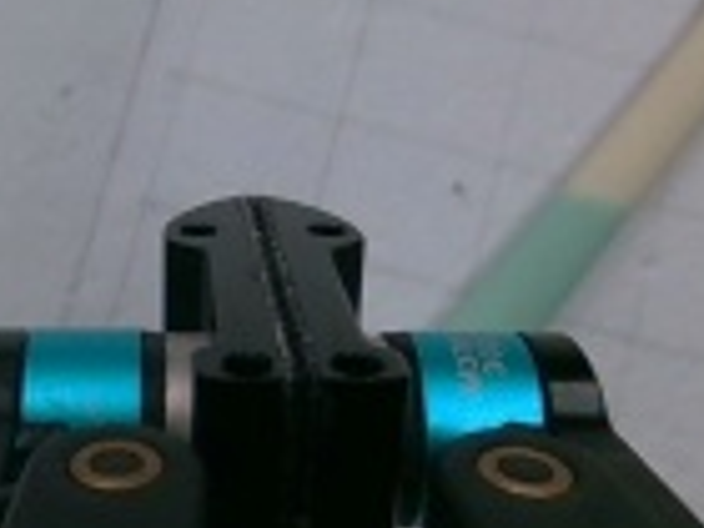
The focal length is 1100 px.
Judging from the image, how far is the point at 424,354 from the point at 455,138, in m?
around 0.088 m

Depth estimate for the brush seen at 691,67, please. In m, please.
around 0.169 m

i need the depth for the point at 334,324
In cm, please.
around 7.8 cm

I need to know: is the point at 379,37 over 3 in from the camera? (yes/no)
yes

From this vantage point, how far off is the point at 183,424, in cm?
around 7.4 cm

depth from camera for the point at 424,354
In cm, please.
around 7.9 cm

